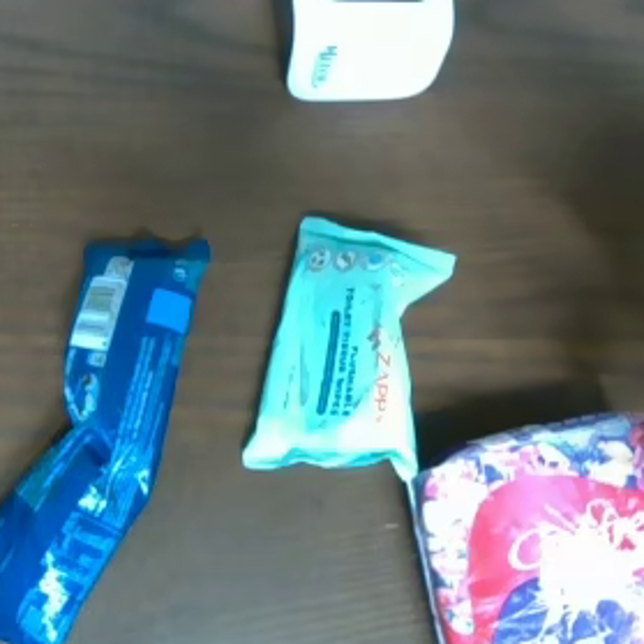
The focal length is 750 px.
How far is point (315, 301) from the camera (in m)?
0.357
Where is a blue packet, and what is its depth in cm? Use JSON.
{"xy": [72, 506], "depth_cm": 30.8}
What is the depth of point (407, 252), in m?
0.402
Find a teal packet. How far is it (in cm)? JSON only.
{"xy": [333, 423], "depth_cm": 34.2}
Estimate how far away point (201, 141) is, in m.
0.410
